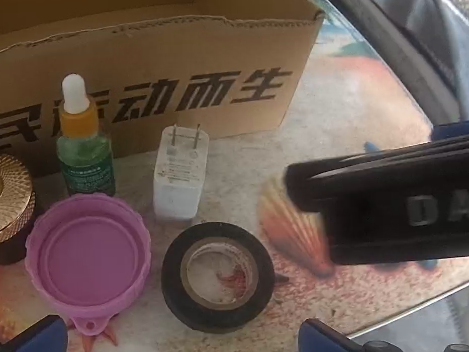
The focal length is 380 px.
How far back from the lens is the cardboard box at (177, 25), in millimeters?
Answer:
167 millimeters
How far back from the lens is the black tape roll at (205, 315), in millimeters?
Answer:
197 millimeters
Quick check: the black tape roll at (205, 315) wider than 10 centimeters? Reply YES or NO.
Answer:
NO
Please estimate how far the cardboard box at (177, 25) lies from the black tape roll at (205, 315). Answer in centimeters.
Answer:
15.1 centimeters
